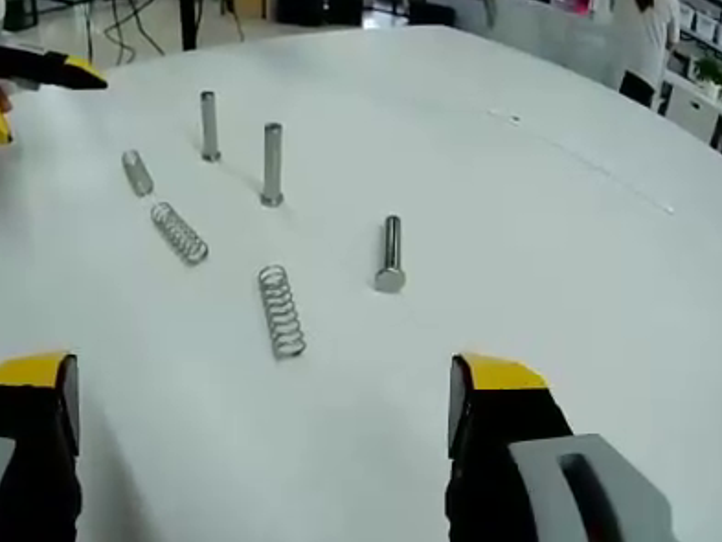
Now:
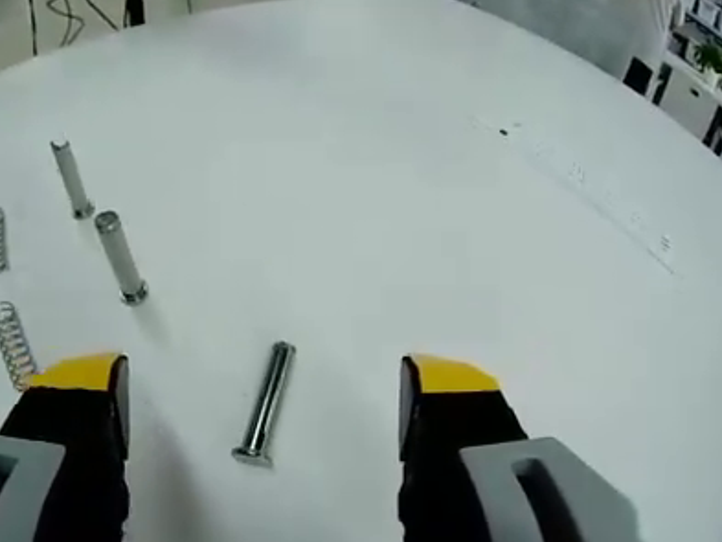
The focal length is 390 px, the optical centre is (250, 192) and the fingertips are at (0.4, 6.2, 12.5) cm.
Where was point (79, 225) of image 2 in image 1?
[210, 164]
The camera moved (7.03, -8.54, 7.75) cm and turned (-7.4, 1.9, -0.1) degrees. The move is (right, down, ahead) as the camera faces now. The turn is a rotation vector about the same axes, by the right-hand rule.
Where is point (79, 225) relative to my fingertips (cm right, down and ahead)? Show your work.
Same point in image 1: (210, 164)
Lens distortion: too large to triangulate
Depth by eye ≈ 24.0 cm
Right of the camera ≈ -11.3 cm
Down from the camera ≈ 2.2 cm
From the fingertips = (right, down, depth) - fingertips = (-11.3, 2.2, 24.0) - (0.4, 6.2, 12.5) = (-11.7, -4.0, 11.5) cm
Would closing now pinch that exact spot? no
